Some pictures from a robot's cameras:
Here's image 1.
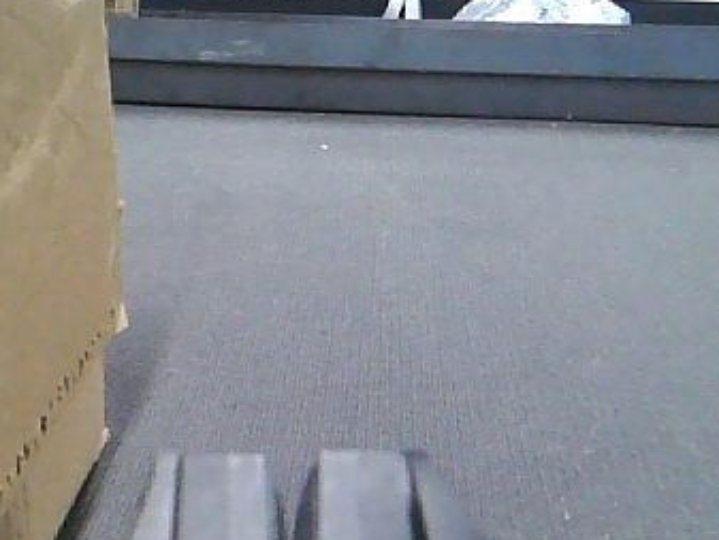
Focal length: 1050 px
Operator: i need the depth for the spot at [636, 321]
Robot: Approximately 56.3 cm.
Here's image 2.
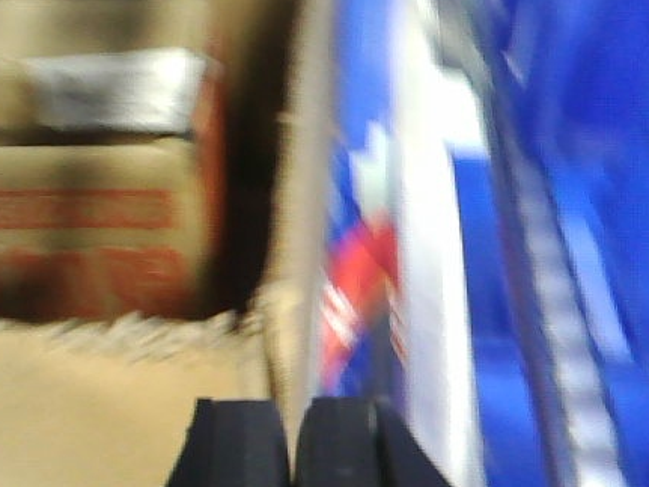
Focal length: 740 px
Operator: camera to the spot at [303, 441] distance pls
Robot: Approximately 9.8 cm.
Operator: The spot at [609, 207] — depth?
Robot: Approximately 54.1 cm.
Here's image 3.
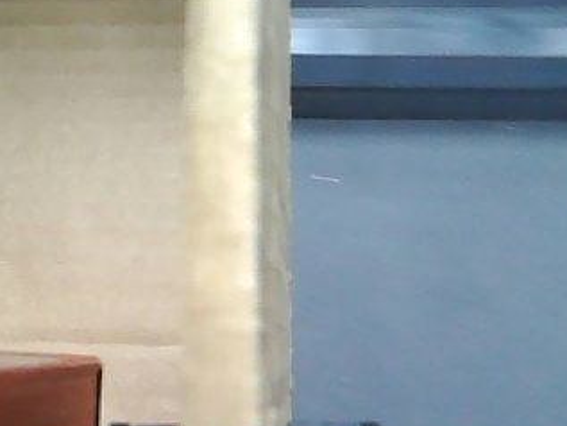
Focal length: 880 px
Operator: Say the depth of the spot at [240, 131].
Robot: Approximately 7.9 cm.
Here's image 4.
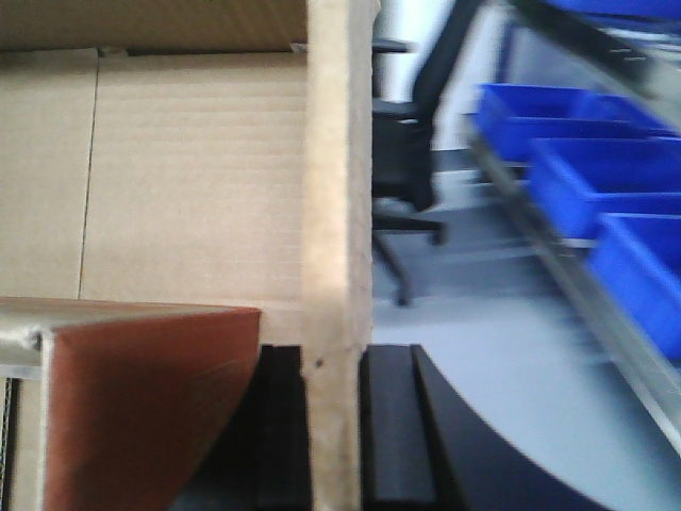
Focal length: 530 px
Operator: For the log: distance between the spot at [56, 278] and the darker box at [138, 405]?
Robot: Approximately 18.4 cm.
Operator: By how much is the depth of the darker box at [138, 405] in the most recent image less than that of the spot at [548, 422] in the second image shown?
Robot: 29.7 cm.
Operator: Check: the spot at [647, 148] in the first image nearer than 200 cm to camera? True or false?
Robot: True.
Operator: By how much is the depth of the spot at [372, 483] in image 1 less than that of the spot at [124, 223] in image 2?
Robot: 23.2 cm.
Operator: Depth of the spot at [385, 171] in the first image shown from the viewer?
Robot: Approximately 79.6 cm.
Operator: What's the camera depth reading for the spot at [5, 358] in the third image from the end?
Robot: Approximately 22.1 cm.
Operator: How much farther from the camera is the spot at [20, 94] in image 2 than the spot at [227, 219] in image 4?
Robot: 14.8 cm.
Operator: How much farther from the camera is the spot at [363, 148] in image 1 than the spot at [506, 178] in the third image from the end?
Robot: 28.1 cm.
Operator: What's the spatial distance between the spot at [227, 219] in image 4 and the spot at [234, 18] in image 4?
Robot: Approximately 10.0 cm.
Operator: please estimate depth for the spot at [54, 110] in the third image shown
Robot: Approximately 28.2 cm.
